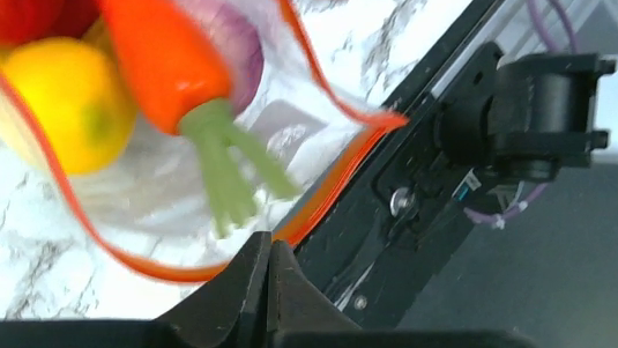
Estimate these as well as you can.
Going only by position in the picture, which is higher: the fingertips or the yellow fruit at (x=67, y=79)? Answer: the yellow fruit at (x=67, y=79)
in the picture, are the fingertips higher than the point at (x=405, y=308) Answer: yes
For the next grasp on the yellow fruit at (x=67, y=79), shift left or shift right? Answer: left
